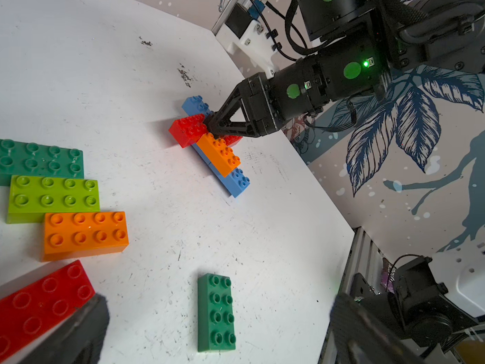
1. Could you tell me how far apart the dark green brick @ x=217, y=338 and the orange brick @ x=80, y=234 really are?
Just about 0.153 m.
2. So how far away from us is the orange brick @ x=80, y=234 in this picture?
Approximately 0.193 m.
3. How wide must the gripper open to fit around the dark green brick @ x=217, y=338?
Looks like 0.035 m.
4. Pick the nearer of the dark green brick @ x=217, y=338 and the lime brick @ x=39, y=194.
The lime brick is closest.
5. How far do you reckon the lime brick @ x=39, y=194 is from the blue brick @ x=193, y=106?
approx 0.237 m
